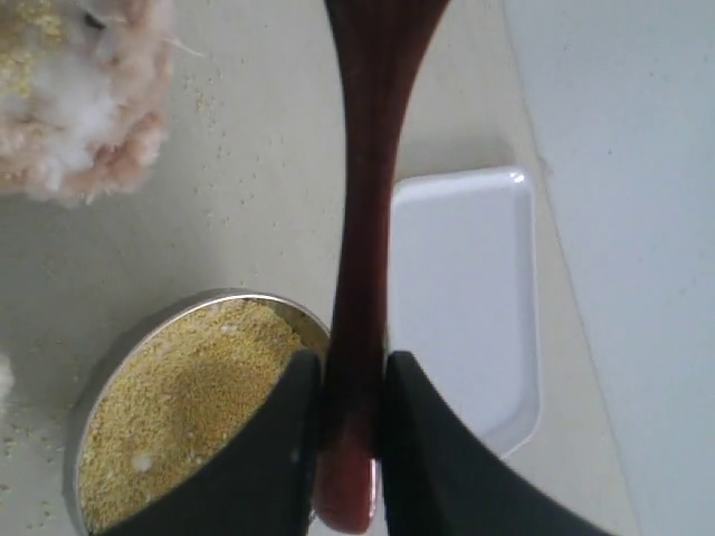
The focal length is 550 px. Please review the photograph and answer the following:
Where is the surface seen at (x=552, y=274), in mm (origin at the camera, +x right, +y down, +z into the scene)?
(200, 30, 561)

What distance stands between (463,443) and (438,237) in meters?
0.356

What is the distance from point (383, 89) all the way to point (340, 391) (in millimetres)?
56

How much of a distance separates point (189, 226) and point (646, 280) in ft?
1.421

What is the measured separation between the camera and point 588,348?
0.624m

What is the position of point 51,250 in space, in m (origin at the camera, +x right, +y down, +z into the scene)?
(-0.137, 0.003, 0.252)

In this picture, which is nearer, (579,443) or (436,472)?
(436,472)

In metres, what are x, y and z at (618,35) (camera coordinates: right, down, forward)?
(0.199, -0.159, 0.420)

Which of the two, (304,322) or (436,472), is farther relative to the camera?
(304,322)

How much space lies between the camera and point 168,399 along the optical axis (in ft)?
0.846

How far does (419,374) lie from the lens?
104 millimetres

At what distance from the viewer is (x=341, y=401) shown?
10.5cm

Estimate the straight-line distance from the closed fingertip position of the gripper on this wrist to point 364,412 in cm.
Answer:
1.4

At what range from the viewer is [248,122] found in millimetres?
314

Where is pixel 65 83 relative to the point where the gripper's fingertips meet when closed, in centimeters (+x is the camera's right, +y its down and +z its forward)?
(-8.0, -7.7, 3.3)

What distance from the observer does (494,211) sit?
0.481 m

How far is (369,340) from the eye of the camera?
4.05 inches

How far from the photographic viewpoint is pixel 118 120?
0.164 metres

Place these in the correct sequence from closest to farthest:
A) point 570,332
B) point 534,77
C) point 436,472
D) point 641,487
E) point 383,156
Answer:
point 436,472
point 383,156
point 534,77
point 570,332
point 641,487

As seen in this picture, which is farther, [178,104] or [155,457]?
[178,104]

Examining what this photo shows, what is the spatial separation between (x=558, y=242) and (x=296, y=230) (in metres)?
0.329

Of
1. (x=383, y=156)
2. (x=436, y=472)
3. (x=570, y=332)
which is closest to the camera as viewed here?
(x=436, y=472)

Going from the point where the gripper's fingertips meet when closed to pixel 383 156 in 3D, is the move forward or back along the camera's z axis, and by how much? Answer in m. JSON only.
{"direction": "back", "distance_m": 0.024}

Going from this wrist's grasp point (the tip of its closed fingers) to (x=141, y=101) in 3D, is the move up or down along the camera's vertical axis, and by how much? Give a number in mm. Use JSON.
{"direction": "up", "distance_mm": 75}

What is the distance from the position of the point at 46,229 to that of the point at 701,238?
0.479 metres

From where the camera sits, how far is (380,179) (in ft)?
0.318

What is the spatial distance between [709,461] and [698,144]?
1.235 feet
